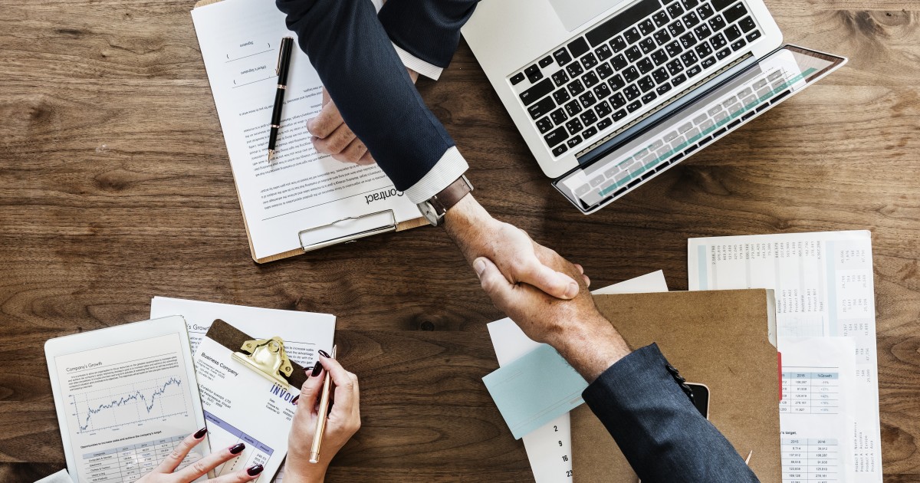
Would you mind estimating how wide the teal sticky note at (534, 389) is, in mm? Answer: approx. 76mm
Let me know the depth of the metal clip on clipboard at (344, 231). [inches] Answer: approx. 34.7in
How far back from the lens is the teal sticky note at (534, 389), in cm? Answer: approx. 88.5cm
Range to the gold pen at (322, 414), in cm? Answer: approx. 84.0cm
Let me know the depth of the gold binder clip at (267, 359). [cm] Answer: approx. 88.0cm
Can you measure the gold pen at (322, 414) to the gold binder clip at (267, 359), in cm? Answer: approx. 9.3cm
